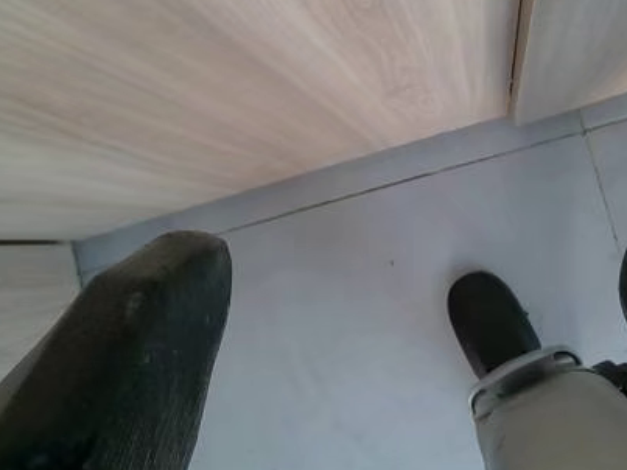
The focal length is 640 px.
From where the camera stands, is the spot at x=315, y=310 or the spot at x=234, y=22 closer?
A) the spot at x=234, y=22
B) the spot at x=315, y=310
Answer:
A
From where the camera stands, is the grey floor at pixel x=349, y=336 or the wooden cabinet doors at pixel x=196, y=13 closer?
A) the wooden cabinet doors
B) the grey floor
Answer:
A
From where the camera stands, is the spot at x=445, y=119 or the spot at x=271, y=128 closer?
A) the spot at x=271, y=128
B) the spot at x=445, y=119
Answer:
A
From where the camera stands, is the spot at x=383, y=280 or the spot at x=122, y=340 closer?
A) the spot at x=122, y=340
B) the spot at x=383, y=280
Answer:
A
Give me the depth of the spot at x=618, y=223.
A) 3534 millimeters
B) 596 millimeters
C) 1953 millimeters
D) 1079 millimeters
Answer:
B
